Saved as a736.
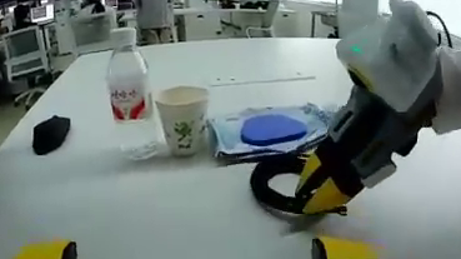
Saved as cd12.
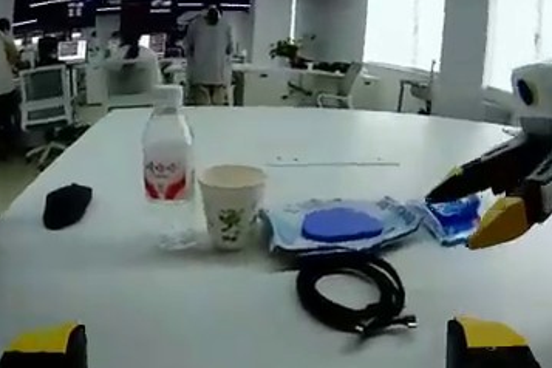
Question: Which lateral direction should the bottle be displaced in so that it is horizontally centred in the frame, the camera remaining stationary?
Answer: right

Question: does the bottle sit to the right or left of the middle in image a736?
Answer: left

